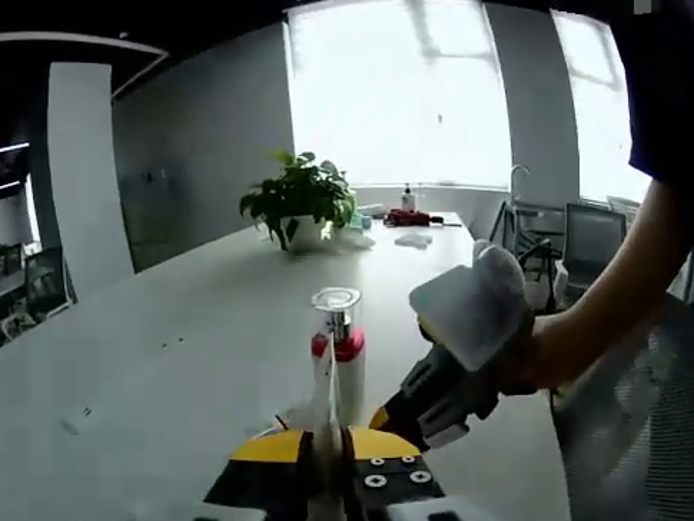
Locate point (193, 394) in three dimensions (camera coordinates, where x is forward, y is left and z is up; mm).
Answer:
(337, 203, -177)

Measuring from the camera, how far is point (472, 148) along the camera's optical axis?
212.2 cm

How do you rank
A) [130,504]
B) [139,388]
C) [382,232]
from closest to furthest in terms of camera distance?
[130,504] → [139,388] → [382,232]

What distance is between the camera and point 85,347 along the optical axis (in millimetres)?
431

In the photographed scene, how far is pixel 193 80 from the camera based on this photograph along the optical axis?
7.854ft

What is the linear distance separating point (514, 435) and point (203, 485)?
0.329 metres

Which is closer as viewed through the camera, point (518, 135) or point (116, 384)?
point (116, 384)

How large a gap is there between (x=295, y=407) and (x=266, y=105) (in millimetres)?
2635

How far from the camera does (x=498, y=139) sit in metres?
2.041

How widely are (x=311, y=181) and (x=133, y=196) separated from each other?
9.899ft

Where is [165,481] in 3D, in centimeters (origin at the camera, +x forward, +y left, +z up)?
(19.8, 17.6, -21.8)

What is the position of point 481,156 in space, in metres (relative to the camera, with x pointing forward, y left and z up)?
(2.121, -1.071, 0.829)

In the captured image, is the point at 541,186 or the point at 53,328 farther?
the point at 541,186

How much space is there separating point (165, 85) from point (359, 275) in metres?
3.285

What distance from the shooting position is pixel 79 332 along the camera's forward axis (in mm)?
488

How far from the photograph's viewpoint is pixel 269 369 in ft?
1.301

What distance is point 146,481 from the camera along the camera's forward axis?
192 millimetres

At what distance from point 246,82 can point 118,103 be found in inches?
79.94

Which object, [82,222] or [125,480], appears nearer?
[125,480]

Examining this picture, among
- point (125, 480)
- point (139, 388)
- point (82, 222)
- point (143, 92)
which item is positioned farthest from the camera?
point (143, 92)

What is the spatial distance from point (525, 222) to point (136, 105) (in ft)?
13.387

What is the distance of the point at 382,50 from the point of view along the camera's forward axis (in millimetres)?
2050

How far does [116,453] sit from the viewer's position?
216mm
